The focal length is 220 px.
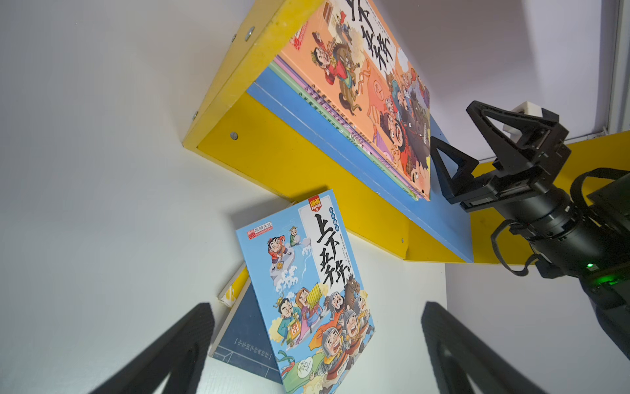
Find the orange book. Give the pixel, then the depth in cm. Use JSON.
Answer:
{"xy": [371, 85], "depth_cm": 21.3}

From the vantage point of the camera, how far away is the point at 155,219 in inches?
8.30

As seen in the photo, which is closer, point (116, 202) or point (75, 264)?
point (75, 264)

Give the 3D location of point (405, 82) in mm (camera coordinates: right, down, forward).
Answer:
(110, -125, 273)

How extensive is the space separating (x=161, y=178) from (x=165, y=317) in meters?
0.124

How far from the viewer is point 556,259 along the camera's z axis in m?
0.252

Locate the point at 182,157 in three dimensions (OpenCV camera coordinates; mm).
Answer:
(-144, -32, 237)

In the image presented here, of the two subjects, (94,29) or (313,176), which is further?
(313,176)

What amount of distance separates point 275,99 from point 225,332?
214mm

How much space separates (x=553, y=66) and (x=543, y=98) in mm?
93

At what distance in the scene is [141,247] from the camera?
0.657 ft

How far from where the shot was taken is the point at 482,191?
278 millimetres

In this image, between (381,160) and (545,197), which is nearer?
(381,160)

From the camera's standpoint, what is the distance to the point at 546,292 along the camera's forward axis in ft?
1.844

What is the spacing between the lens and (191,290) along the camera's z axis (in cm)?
22.3

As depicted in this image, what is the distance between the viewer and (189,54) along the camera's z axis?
0.259 m

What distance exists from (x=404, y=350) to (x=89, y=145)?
589mm

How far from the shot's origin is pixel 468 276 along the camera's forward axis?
67.7cm
